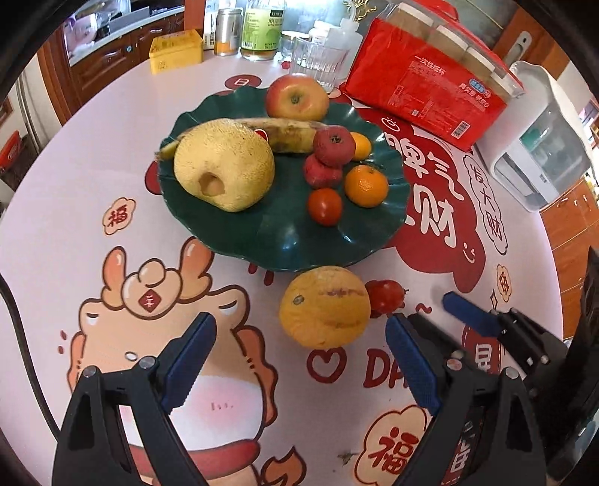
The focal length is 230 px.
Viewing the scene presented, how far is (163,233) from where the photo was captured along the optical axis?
0.533 feet

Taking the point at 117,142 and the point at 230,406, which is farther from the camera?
the point at 117,142

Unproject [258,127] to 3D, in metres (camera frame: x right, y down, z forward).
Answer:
(-0.034, -0.108, 0.174)

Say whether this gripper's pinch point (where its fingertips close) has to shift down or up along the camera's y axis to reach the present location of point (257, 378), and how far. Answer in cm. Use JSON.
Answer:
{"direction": "down", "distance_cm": 5.0}

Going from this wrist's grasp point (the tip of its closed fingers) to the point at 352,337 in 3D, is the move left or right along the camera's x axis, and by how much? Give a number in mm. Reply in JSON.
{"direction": "right", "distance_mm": 31}

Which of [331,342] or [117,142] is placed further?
[117,142]

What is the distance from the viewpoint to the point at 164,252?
157 millimetres

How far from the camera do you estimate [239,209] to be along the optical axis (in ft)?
0.518

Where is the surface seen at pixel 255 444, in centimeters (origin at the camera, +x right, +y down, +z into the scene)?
(-2.9, 13.3, 11.7)

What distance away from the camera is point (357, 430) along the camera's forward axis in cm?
13.3

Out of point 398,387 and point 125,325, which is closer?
point 125,325

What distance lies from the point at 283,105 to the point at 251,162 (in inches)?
4.25

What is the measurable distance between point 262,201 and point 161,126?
0.567 feet

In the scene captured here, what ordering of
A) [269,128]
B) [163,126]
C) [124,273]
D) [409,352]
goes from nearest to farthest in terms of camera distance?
[409,352] < [124,273] < [269,128] < [163,126]

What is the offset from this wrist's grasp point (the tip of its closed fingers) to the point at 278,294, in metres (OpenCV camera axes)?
(-0.014, -0.005, 0.034)

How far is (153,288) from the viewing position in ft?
0.475

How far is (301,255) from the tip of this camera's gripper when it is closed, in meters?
0.043

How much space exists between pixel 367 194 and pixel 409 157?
0.151 m

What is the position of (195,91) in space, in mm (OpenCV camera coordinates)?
(-148, -234, 246)

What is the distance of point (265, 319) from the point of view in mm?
156

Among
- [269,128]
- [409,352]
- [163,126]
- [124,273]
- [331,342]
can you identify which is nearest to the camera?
[409,352]

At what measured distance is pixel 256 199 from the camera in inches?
6.12

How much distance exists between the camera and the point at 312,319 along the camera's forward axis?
0.119 metres

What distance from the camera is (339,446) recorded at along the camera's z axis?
126 mm

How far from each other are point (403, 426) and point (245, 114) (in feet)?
1.139

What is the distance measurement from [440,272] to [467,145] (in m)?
0.314

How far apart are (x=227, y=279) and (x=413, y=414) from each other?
7.62 inches
